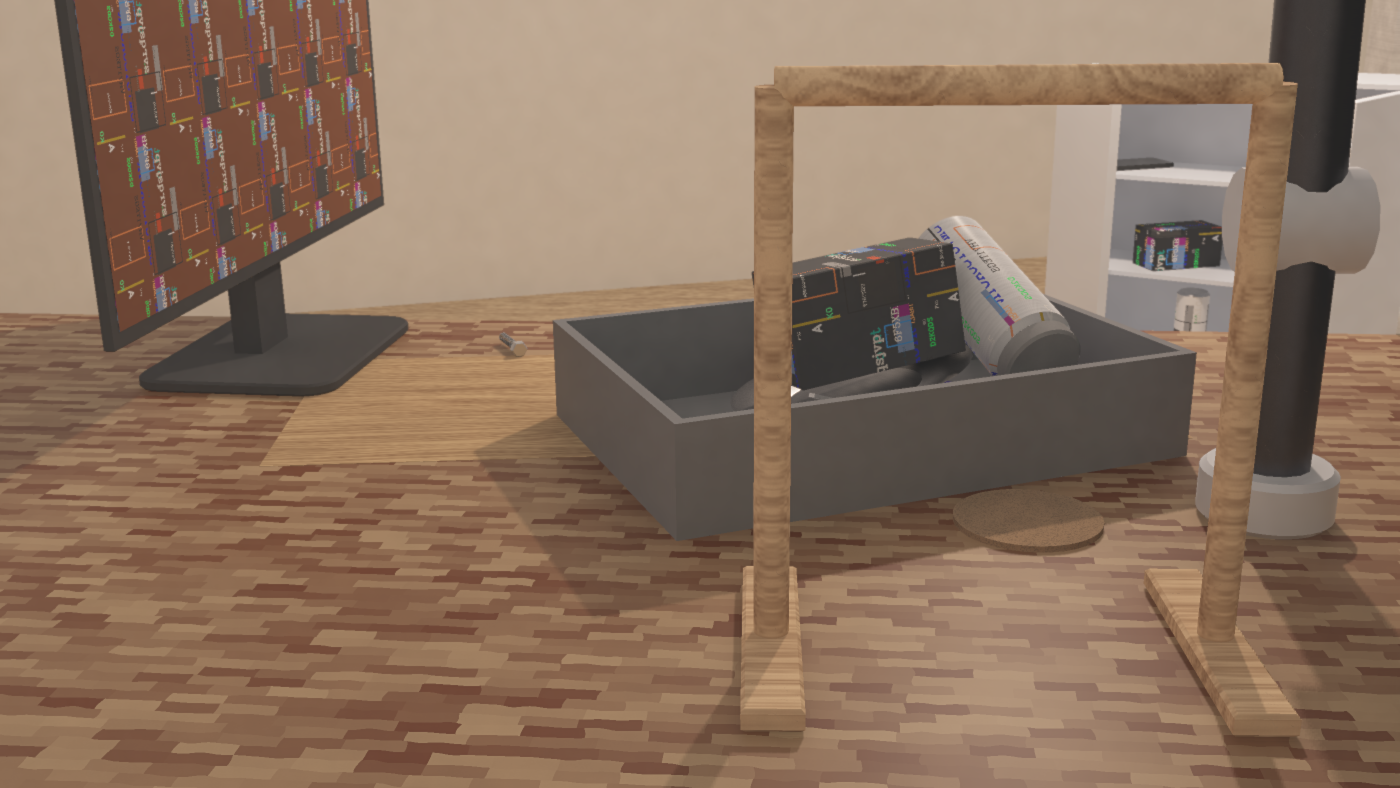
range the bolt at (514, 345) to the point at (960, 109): 142.1 in
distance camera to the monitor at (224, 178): 44.8 in
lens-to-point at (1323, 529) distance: 34.4 in
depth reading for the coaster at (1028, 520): 35.2 in
